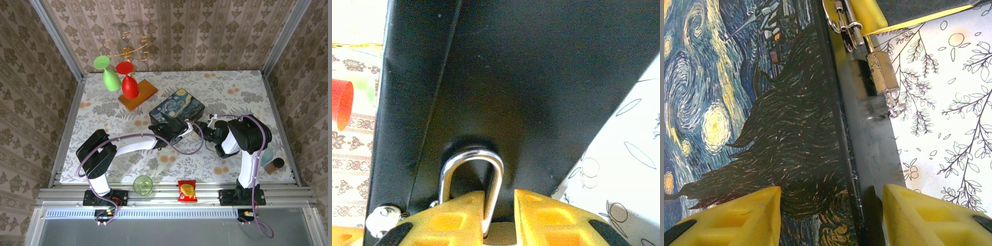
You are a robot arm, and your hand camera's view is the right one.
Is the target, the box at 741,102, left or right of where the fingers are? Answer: My answer: left.
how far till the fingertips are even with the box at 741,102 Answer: Roughly 3.6 centimetres.
